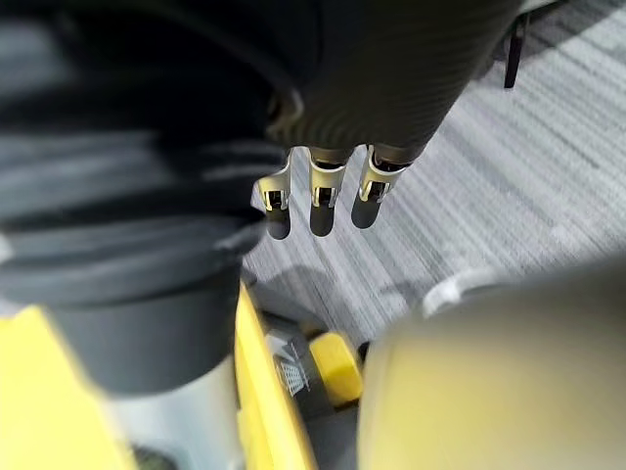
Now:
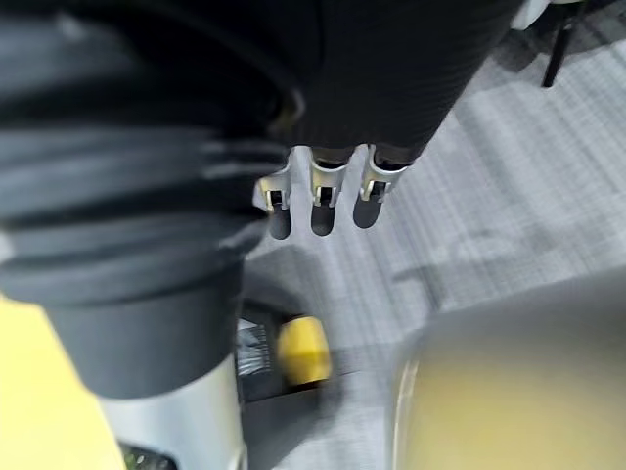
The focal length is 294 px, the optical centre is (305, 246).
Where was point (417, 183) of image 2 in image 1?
[409, 187]
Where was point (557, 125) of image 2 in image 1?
[526, 119]
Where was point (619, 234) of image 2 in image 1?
[609, 203]
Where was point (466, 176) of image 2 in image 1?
[455, 175]
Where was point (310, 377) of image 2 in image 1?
[344, 398]
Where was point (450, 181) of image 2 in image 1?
[441, 182]
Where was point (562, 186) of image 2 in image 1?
[546, 170]
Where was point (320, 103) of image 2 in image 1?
on the gripper
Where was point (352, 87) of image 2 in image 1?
on the gripper
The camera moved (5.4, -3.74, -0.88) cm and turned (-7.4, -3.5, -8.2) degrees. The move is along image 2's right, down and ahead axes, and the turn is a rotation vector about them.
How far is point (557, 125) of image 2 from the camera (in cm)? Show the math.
In image 1: (526, 119)
Lens distortion: small
Corrected for the turn = (526, 119) rotated by (7.4, 3.5, 8.2) degrees = (592, 102)
Parallax in x = 592 - 557 = 35 px
Pixels from centre = 592 - 305 = 287 px
Depth = (focal length * move right - pixels from centre * move ahead) / parallax = (294 * 5.4 - 287 * (-0.88)) / 35 = (1587.6 - (-252.56)) / 35 = 1840.16 / 35 = 52.6 cm
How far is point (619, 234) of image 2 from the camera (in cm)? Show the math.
In image 1: (609, 203)
Lens distortion: small
Corrected for the turn = (609, 203) rotated by (7.4, 3.5, 8.2) degrees = (661, 209)
Parallax in x = 661 - 619 = 42 px
Pixels from centre = 661 - 305 = 356 px
Depth = (focal length * move right - pixels from centre * move ahead) / parallax = (294 * 5.4 - 356 * (-0.88)) / 42 = (1587.6 - (-313.28)) / 42 = 1900.88 / 42 = 45.3 cm
